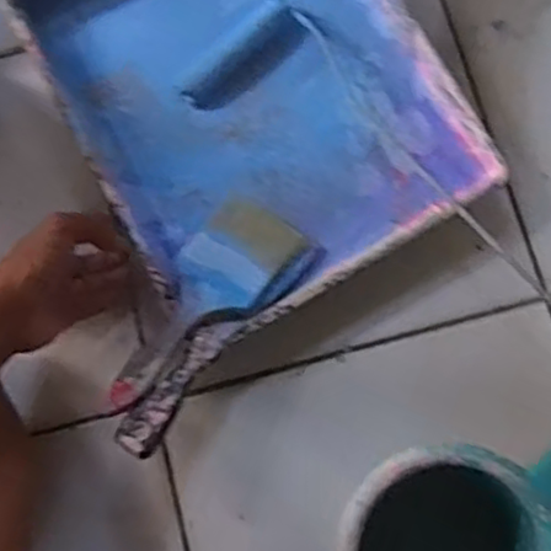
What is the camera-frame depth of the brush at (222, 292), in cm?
57.3
